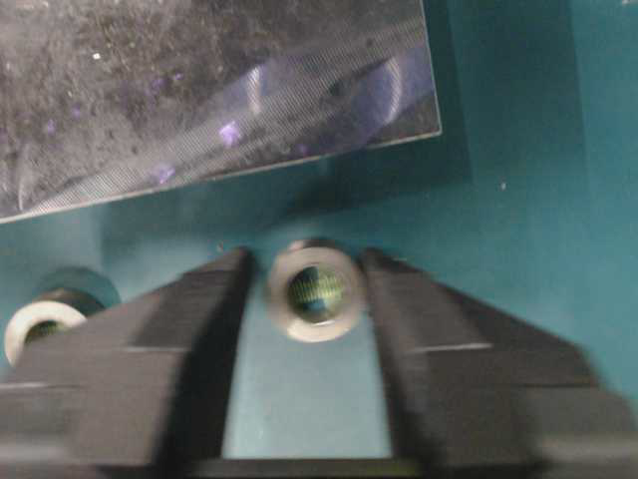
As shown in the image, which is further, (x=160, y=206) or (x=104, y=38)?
(x=160, y=206)

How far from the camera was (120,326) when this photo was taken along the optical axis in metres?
0.10

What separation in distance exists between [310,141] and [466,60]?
48 millimetres

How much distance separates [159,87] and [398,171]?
62 mm

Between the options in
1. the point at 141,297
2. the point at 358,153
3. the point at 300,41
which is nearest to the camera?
the point at 141,297

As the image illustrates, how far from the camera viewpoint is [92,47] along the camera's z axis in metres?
0.13

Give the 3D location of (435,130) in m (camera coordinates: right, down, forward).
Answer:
(0.025, -0.025, 0.135)

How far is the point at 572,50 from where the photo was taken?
0.510ft

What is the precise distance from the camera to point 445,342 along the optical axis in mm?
92

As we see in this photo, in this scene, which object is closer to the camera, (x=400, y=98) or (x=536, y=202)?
(x=400, y=98)

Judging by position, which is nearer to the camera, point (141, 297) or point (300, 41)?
point (141, 297)

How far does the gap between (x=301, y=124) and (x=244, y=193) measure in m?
0.03

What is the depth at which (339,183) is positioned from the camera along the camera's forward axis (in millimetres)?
164

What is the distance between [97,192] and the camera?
0.14m

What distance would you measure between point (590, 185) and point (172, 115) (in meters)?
0.10

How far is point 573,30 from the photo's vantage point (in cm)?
15.4

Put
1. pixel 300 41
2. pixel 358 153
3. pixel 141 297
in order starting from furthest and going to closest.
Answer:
pixel 358 153, pixel 300 41, pixel 141 297

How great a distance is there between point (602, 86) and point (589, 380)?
0.10m

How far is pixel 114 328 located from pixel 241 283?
0.04 meters

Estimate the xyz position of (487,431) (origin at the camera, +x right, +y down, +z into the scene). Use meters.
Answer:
(0.021, 0.022, 0.078)

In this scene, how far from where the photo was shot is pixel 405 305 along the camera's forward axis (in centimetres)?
10.9

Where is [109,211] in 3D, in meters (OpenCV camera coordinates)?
(-0.053, -0.010, 0.166)

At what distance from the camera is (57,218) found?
0.545 ft
